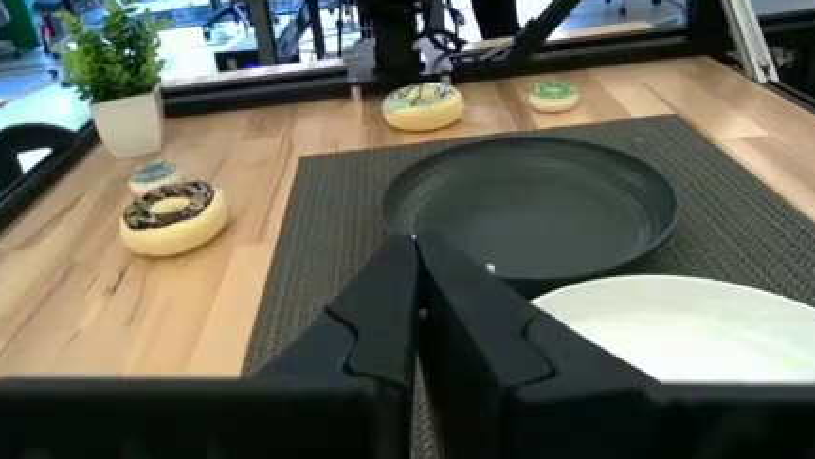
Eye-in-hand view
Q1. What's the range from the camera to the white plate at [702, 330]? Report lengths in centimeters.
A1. About 30.5 cm

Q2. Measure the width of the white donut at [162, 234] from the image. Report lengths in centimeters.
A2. About 7.9 cm

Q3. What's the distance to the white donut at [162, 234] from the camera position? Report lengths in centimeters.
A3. About 44.9 cm

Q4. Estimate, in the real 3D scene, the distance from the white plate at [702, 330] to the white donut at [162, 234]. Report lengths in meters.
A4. About 0.349 m

